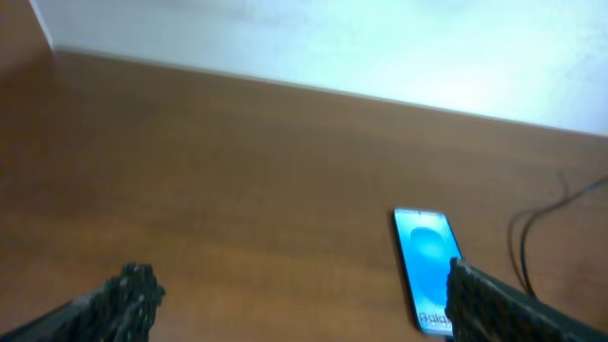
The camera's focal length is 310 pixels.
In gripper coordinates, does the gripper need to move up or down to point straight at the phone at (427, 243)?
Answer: Down.
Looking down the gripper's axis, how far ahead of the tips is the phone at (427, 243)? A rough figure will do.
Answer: 0.23 metres.
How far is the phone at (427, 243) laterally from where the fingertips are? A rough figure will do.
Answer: Right 0.15 metres.
